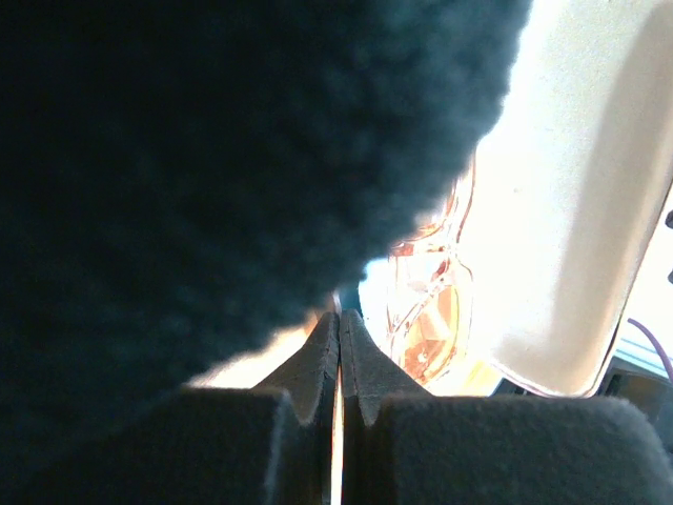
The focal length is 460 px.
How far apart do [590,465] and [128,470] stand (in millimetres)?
31

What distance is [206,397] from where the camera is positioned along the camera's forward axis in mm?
33

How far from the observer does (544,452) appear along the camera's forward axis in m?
0.03

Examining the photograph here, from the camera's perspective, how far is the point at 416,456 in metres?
0.03

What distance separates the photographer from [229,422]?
32 millimetres

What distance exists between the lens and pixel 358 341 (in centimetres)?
10.8

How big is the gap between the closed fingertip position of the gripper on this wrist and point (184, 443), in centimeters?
11.9

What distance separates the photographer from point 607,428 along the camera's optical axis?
0.03 metres

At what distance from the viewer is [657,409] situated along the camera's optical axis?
36.5 cm

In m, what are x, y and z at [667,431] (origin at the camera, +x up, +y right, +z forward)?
(-0.144, 0.266, 0.356)

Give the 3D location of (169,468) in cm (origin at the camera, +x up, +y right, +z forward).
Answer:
(-1.4, -1.1, 3.0)

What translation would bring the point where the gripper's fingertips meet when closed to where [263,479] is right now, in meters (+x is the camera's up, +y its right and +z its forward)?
(0.004, -0.006, -0.118)

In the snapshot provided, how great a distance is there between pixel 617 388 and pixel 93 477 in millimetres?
464

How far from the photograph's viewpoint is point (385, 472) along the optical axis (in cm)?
3.4

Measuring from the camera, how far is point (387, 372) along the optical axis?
0.293 ft

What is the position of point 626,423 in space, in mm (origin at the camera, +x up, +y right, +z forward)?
(-12, 21, 32)

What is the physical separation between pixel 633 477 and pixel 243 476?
0.03 metres
